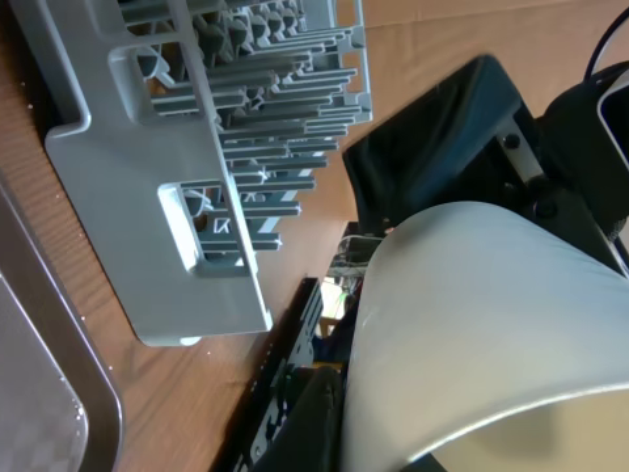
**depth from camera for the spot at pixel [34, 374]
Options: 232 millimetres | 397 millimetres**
232 millimetres

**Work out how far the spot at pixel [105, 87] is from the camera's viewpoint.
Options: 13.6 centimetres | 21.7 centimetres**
21.7 centimetres

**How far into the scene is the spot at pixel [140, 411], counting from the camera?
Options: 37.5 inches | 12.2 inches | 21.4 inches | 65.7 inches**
12.2 inches

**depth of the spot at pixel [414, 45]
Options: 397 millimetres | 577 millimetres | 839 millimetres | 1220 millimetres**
839 millimetres

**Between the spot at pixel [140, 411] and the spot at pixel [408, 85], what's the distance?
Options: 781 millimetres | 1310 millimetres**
781 millimetres

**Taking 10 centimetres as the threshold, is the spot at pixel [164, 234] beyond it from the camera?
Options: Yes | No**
Yes

